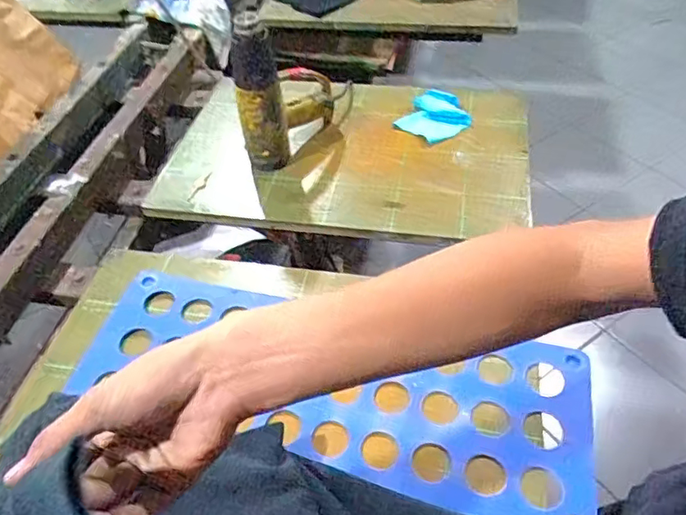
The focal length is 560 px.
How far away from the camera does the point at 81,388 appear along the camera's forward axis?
635 millimetres

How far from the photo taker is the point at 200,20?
120.1 centimetres

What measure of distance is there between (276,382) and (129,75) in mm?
1093

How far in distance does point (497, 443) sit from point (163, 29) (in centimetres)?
108.6

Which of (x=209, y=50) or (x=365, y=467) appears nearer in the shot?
(x=365, y=467)

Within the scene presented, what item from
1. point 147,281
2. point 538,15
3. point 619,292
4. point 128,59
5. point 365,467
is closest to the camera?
point 619,292

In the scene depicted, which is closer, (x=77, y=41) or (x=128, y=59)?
(x=128, y=59)

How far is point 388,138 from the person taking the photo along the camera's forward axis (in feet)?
3.12

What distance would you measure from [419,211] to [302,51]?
142.9 cm

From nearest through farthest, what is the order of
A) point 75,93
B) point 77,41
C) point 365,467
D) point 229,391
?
1. point 229,391
2. point 365,467
3. point 75,93
4. point 77,41

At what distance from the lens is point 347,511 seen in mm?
523

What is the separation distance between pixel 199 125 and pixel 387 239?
438 mm

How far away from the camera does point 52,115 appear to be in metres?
1.00

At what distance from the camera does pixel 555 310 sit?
0.37 m

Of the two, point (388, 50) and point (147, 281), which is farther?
point (388, 50)

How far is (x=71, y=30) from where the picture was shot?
4.531 ft

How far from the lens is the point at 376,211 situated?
2.700 feet

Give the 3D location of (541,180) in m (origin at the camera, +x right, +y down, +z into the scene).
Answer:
(0.704, -0.275, 1.987)

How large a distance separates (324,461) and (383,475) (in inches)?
2.40

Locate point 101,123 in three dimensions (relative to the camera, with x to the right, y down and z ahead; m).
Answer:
(-0.454, -0.252, 1.047)

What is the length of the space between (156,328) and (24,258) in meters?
0.23

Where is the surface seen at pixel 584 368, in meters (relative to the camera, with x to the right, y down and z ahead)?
(0.269, 0.123, 0.623)

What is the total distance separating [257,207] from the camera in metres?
0.84
